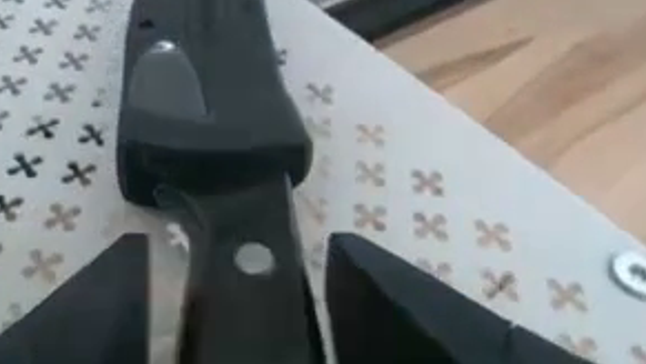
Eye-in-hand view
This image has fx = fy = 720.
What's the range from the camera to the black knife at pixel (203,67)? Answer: 142 millimeters.
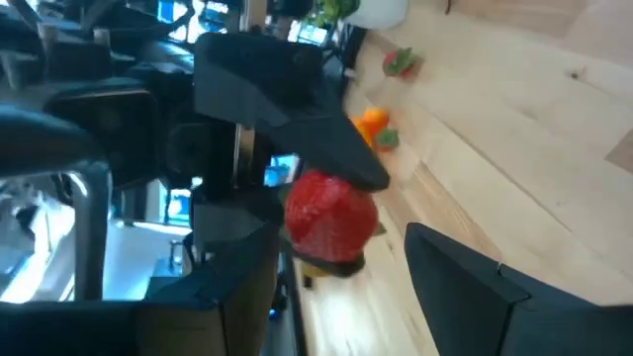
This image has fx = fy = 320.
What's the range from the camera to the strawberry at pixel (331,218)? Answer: 102 millimeters.
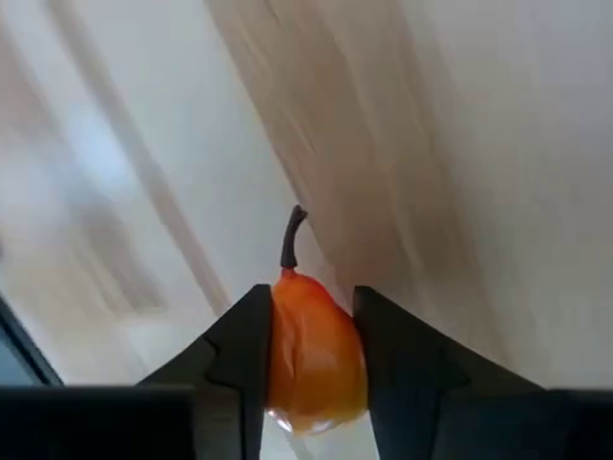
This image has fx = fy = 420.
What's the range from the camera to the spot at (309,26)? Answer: 90 millimeters.
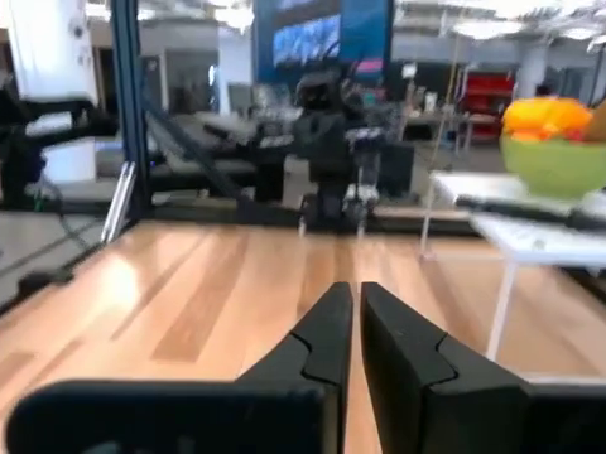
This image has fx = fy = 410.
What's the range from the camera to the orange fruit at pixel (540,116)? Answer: 470 millimeters.
